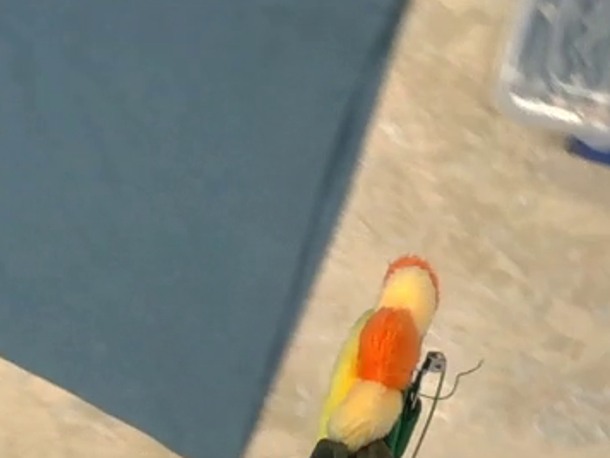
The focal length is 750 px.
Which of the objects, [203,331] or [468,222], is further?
[203,331]

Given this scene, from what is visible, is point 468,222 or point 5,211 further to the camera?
point 5,211

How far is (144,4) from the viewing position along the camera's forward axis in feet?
0.887

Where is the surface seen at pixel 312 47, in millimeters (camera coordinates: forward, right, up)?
(262, 3, 63)

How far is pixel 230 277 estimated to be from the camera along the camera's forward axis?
0.932ft

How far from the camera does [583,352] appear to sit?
267mm

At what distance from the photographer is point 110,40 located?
0.275 m

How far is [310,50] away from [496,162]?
76 mm

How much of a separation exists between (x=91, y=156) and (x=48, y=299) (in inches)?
2.36

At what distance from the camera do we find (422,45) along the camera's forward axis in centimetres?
25.8

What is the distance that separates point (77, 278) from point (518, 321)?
169 millimetres

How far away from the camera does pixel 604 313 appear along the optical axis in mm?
263

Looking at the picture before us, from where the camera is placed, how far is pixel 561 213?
260 mm

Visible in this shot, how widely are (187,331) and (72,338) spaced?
0.048m

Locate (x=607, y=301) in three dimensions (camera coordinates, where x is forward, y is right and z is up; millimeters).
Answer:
(262, 110, -26)

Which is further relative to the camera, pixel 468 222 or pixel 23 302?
pixel 23 302

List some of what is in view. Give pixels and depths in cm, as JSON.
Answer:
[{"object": "brooch", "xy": [384, 350], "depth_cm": 14.4}]

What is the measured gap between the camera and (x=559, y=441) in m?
0.274
